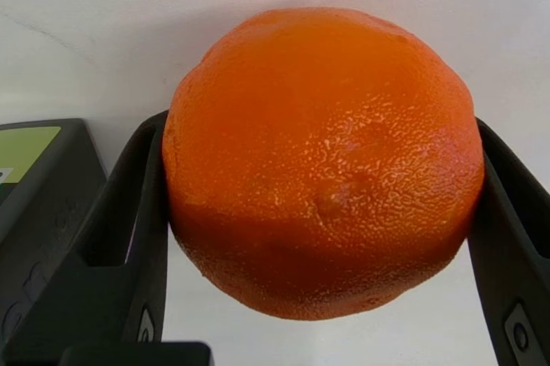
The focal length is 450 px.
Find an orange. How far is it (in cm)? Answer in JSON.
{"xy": [323, 163], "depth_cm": 8.0}
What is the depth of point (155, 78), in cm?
14.8
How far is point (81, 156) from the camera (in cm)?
15.1
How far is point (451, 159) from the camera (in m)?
0.086
